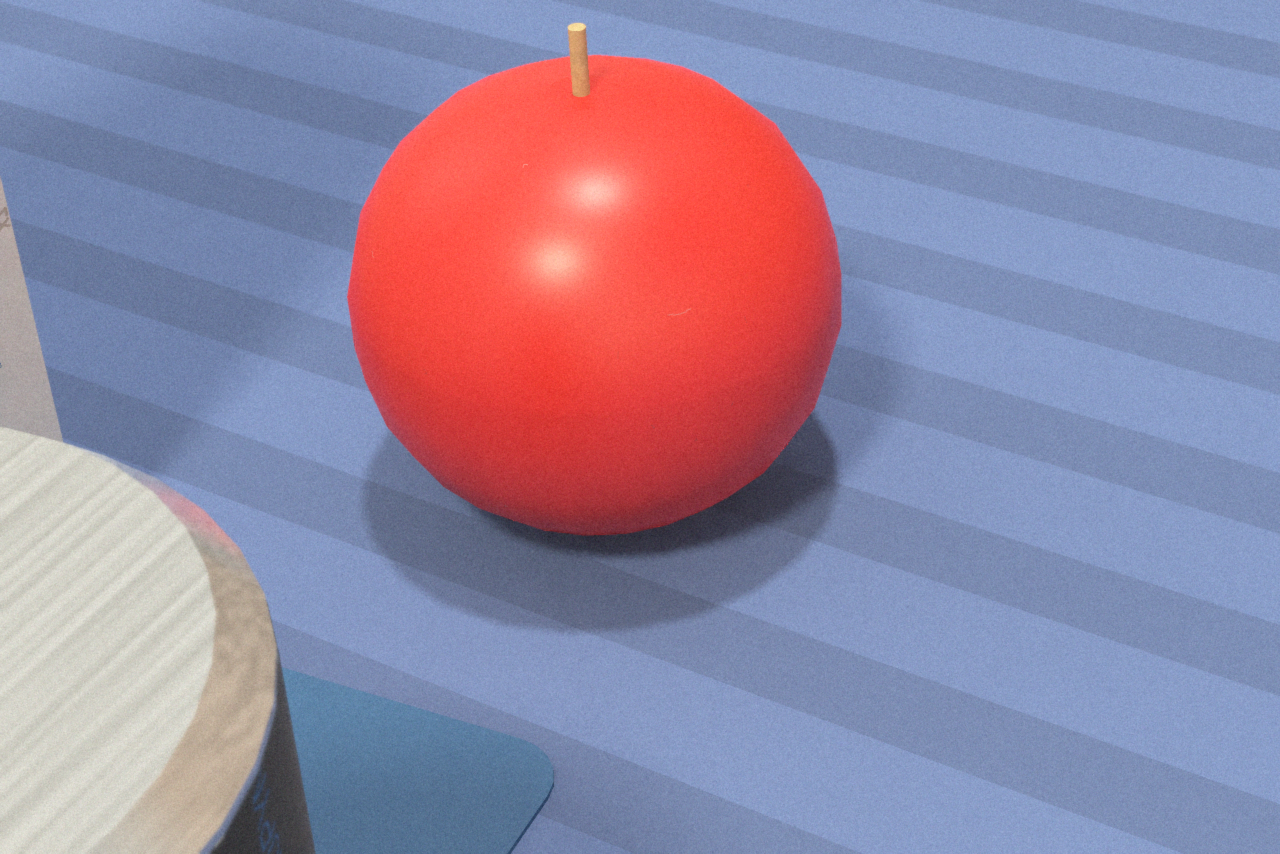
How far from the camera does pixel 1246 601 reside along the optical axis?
1.131ft

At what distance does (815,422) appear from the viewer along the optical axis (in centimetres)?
38.5

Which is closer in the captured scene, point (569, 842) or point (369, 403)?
point (569, 842)

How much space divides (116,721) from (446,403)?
0.531ft

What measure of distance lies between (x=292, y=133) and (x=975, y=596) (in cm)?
18.8

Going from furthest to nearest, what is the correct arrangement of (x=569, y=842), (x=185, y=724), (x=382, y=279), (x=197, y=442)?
(x=197, y=442), (x=382, y=279), (x=569, y=842), (x=185, y=724)

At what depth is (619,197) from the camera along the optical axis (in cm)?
32.4

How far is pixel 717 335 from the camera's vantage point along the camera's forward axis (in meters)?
0.33

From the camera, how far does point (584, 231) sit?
32.2cm

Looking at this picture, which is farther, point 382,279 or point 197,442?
point 197,442

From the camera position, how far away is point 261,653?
0.18 metres

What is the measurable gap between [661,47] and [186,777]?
1.121ft

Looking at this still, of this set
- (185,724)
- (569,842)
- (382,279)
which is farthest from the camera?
(382,279)

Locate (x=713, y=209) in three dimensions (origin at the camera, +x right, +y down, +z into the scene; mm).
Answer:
(10, -30, 327)

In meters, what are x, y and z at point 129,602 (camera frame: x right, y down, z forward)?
(-0.039, 0.013, 0.183)

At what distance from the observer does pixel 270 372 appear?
0.40 m

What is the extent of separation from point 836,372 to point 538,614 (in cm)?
7.5

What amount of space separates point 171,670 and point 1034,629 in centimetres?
18.9

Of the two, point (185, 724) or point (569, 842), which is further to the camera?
point (569, 842)

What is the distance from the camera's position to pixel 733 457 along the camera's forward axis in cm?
33.8

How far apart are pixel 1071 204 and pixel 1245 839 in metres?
0.16

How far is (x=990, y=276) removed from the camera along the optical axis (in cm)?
41.7

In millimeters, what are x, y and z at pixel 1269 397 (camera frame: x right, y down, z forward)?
(101, -5, 384)
